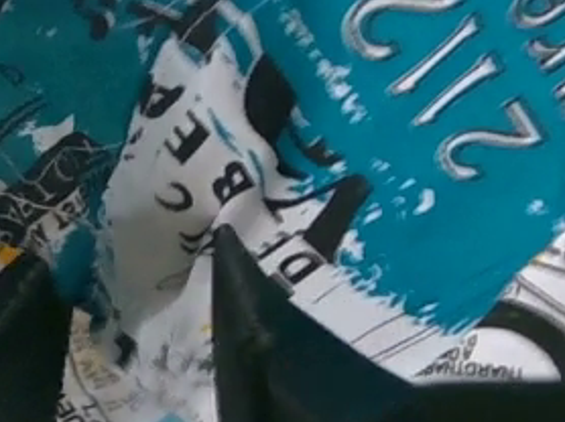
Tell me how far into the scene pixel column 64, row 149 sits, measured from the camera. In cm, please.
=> 12.7 cm.
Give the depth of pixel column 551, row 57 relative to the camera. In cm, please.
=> 15.4 cm.
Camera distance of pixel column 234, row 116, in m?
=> 0.135 m.
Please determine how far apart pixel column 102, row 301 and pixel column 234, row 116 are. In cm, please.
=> 4.2 cm.
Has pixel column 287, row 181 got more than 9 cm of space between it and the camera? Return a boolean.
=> True
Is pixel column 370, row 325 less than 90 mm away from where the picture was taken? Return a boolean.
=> False
